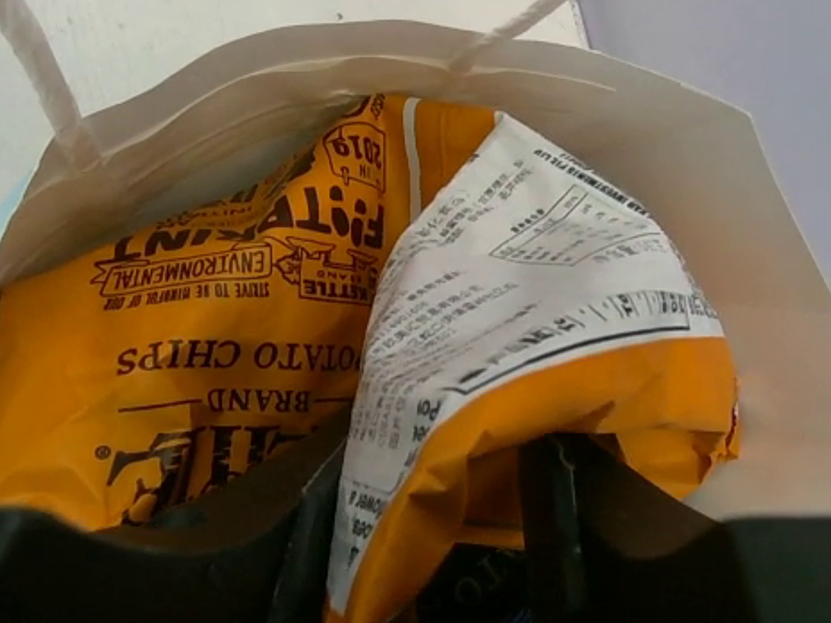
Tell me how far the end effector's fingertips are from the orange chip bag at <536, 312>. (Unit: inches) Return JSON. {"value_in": 2.0}
